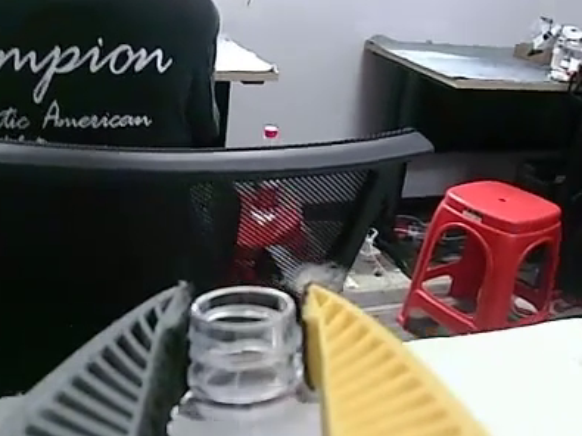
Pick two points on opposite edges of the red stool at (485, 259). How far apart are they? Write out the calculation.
True size ≈ 36.4 cm
Endpoints: (422, 249), (554, 272)
Apparent size = √((554 − 422)² + (272 − 249)²) = 134 px
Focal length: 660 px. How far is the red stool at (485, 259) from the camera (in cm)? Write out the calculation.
Distance = focal length × true size / apparent size = 660 × 36.4 / 134 = 179.3 cm
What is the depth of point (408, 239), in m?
2.294
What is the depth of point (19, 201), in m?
0.487
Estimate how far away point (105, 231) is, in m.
0.519
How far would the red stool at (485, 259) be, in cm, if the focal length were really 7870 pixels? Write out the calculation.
Distance = focal length × true size / apparent size = 7870 × 36.4 / 134 = 2137.8 cm
